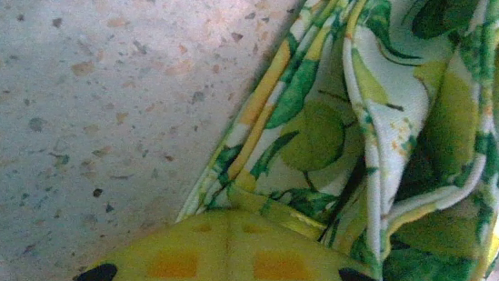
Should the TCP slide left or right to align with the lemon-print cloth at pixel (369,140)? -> Right.
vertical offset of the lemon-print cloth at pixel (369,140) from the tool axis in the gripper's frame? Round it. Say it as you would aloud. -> Up: three centimetres.
